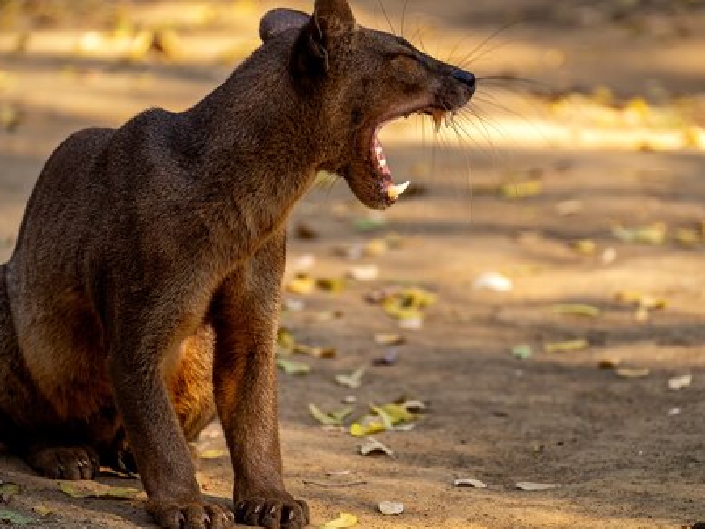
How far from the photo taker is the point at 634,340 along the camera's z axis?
1579cm

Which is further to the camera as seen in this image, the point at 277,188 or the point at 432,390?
the point at 432,390

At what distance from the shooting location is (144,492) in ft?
36.4

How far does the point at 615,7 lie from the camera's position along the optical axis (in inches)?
1171

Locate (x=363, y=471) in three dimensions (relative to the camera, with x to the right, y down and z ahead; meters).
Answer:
(0.04, 0.76, 12.20)

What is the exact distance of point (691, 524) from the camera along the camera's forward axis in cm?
1075

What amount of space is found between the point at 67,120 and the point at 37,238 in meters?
12.1

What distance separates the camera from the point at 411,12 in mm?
29368

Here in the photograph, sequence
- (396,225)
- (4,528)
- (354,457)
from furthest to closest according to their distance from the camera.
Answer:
(396,225) > (354,457) > (4,528)

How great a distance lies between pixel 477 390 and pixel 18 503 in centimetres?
445

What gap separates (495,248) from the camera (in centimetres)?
1916

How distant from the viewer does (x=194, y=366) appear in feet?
36.7

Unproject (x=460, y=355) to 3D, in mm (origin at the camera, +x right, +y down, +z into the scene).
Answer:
(510, 429, 15778)

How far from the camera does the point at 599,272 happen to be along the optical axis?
17909mm

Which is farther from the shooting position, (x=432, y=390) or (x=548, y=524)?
(x=432, y=390)

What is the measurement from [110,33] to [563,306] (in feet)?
40.7

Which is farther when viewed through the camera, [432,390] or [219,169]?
[432,390]

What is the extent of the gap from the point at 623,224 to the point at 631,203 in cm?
66

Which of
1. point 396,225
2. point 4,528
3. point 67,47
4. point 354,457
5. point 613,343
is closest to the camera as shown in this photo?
point 4,528

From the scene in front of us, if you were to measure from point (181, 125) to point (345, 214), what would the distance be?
34.6 ft

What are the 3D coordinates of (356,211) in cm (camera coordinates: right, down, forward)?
(3, -34, 2141)

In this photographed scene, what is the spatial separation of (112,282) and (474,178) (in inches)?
479

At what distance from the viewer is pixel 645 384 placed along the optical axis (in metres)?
14.6
